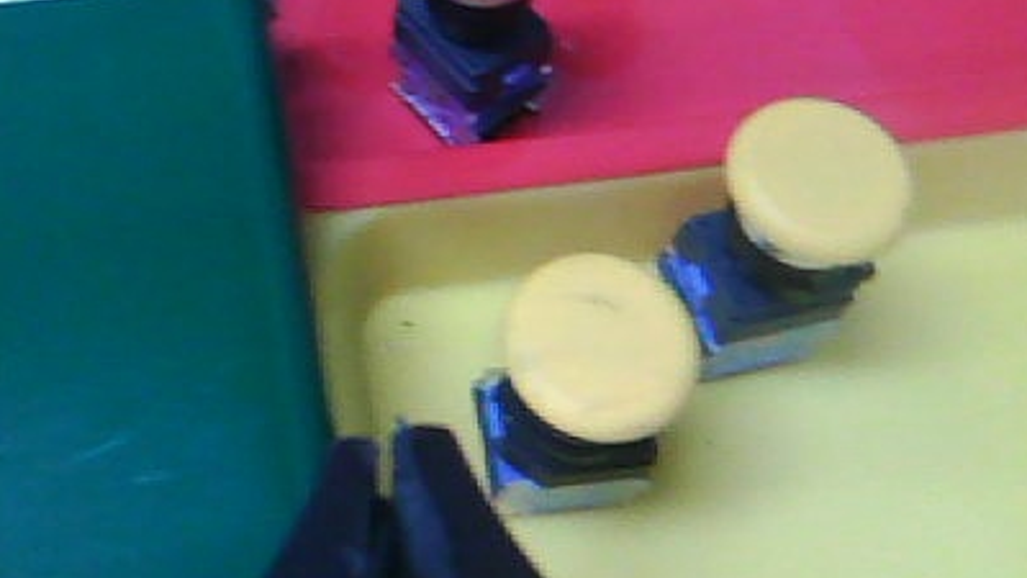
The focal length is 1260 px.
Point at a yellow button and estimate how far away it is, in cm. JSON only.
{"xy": [602, 340], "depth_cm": 24.1}
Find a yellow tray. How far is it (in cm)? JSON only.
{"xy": [948, 515], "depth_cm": 30.5}
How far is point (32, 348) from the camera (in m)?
0.244
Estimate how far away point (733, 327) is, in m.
0.290
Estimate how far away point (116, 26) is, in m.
0.281
